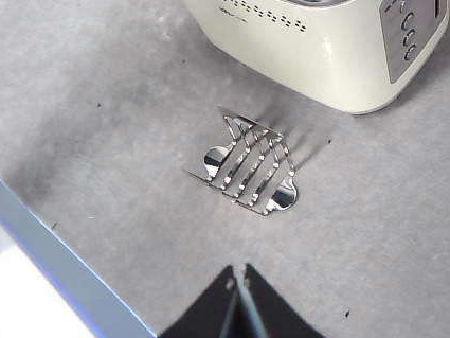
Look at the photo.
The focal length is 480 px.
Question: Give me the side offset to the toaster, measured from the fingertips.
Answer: 68 mm to the right

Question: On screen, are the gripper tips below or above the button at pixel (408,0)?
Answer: Below

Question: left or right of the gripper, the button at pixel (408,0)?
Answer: Right

